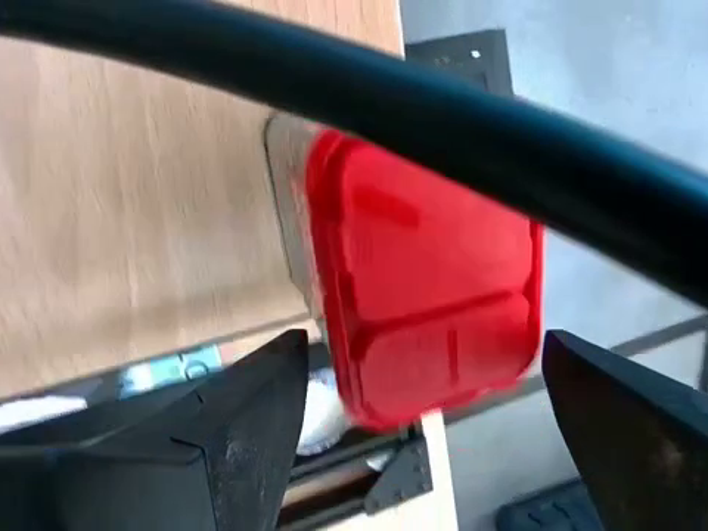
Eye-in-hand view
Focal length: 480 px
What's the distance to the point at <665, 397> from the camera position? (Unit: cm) about 6.9cm
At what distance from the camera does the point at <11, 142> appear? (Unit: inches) about 5.4in
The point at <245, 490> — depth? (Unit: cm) about 7.2cm
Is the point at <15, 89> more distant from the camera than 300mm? no
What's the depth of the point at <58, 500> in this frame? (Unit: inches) about 1.5in
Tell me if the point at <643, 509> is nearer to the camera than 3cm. no
